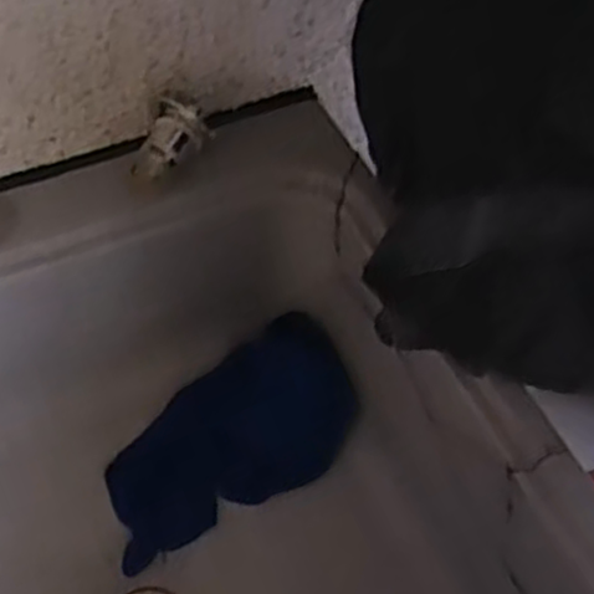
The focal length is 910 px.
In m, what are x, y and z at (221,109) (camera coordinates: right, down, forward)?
(-0.064, -0.150, 0.771)

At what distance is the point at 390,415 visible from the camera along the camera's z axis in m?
0.753

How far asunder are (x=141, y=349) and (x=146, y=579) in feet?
0.686

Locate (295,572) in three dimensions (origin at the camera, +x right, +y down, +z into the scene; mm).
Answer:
(-2, 232, 747)

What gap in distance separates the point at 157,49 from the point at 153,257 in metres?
0.179

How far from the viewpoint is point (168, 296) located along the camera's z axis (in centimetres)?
82.0

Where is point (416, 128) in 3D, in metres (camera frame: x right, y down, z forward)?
(0.064, -0.090, 0.523)

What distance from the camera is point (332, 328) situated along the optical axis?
0.815 meters

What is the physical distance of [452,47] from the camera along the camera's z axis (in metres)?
0.522

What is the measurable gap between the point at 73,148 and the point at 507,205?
1.164 ft

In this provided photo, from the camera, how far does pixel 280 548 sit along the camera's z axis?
76.0 cm

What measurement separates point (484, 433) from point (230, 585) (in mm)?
254

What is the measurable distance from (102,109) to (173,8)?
9.2 cm

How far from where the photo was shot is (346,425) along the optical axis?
0.807m

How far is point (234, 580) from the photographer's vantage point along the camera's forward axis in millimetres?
740

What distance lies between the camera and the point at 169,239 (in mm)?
786

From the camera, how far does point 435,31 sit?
52.5 centimetres
